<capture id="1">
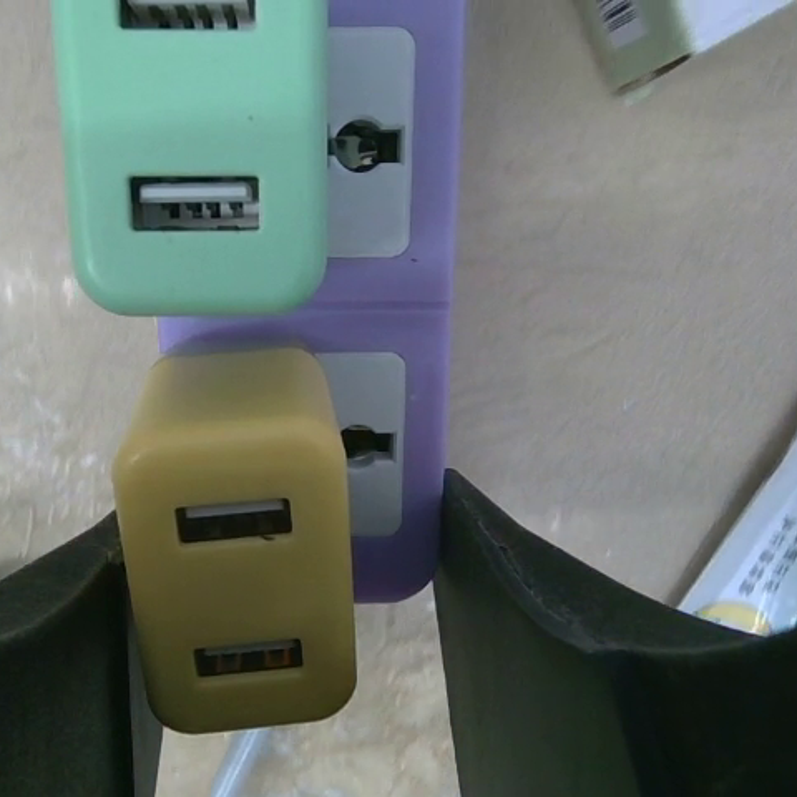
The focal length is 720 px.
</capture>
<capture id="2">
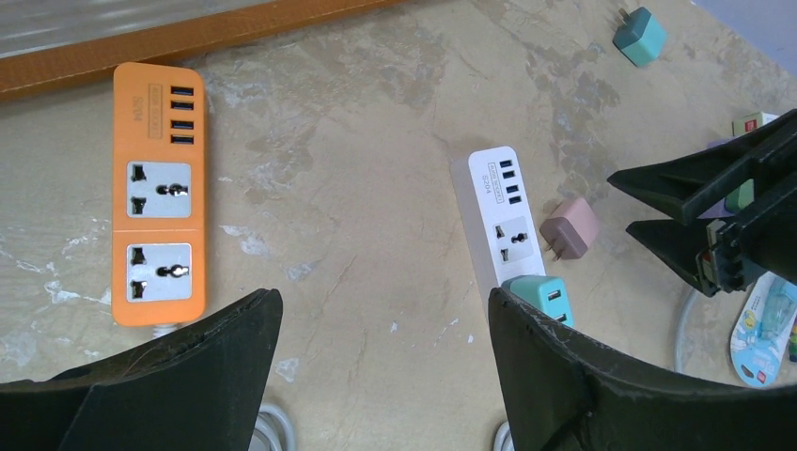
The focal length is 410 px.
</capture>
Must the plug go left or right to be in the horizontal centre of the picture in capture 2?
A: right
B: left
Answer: B
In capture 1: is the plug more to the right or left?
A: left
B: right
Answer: A
